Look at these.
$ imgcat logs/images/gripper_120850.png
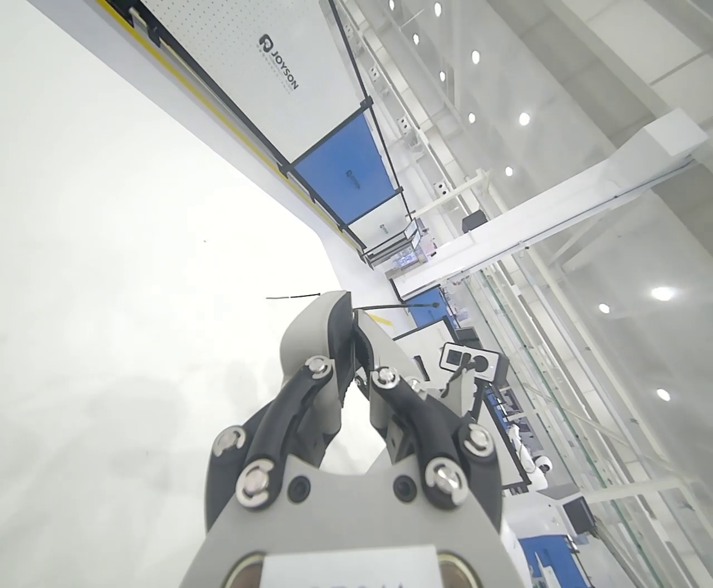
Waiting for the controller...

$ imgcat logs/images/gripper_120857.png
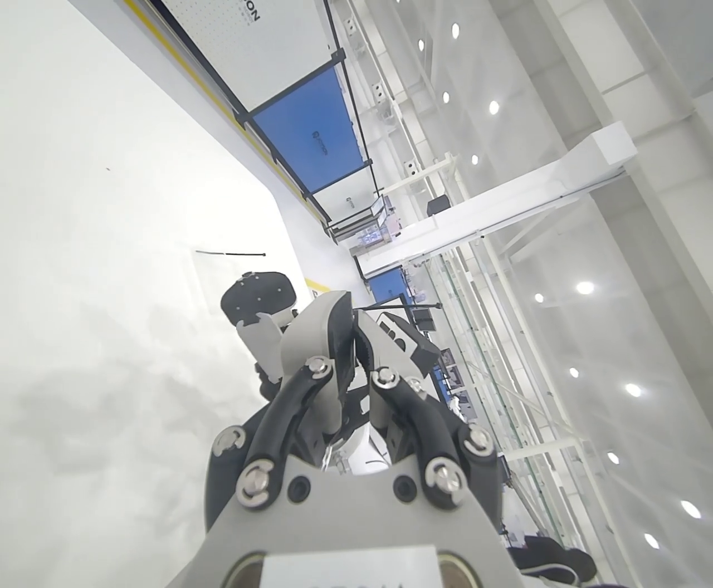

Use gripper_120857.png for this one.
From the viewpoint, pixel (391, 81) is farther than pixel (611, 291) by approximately 6.2 ft.
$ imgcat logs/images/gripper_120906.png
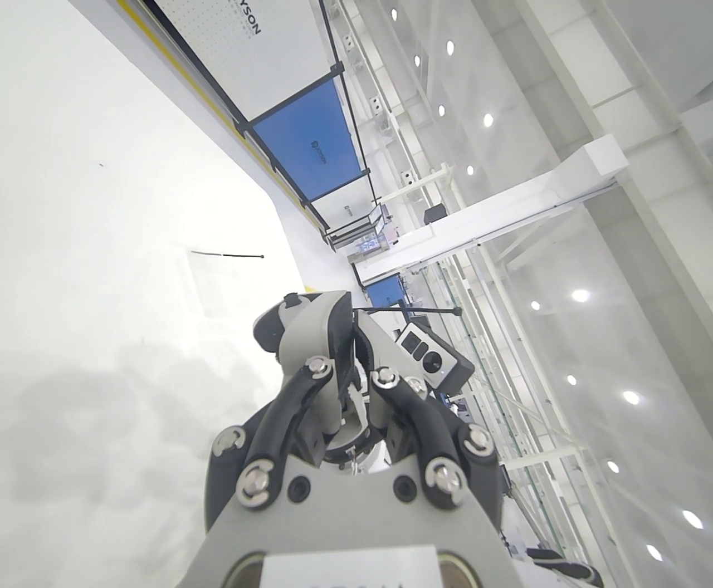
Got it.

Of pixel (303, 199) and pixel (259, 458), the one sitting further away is pixel (303, 199).
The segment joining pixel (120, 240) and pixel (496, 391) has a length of 18.8 ft.
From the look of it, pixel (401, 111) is 16.6 ft from the camera.
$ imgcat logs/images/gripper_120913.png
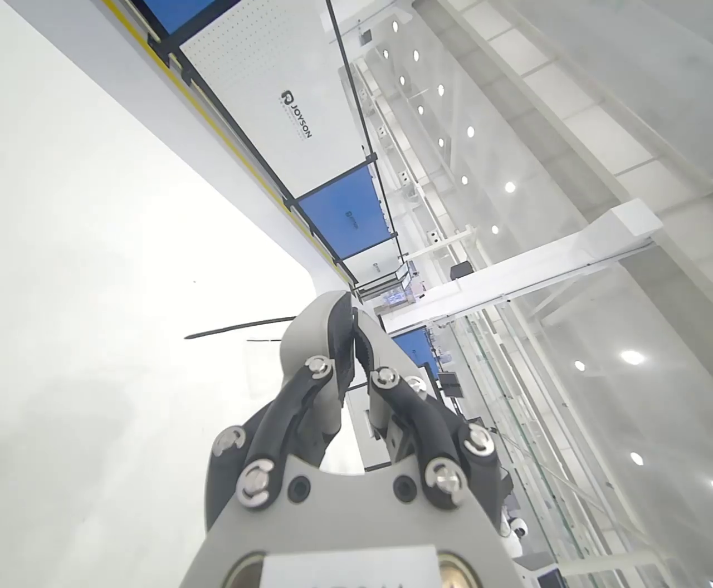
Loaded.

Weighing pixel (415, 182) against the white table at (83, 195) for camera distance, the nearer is the white table at (83, 195).
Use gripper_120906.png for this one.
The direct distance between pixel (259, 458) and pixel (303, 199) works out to 10.2 ft.
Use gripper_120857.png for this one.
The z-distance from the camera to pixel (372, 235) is 13.0 ft.
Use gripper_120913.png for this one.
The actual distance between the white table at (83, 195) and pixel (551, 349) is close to 17.8 ft.
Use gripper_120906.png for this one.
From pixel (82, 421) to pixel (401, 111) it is 21.3 ft.
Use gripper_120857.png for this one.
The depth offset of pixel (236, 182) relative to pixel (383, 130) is -14.3 ft.
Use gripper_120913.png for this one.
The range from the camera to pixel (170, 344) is 0.9 ft.
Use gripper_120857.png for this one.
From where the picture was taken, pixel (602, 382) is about 11.3 ft away.
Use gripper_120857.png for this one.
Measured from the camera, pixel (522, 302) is 14.7 ft away.
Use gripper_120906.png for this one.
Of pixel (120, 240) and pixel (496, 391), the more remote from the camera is pixel (496, 391).
